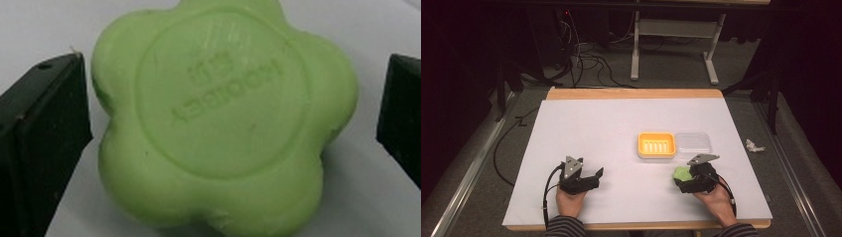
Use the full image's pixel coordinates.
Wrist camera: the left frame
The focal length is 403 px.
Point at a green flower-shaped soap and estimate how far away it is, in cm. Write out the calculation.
Position in the image: (224, 110)
Edges: (93, 80), (341, 127)
Span in pixels = √((341 − 93)² + (127 − 80)²) = 252 px
True span ≈ 5.8 cm
Distance from the camera = focal length × true span ÷ span in pixels = 403 × 5.8 ÷ 252 = 9.3 cm
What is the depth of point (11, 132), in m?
0.064
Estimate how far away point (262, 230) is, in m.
0.082
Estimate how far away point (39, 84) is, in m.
0.078
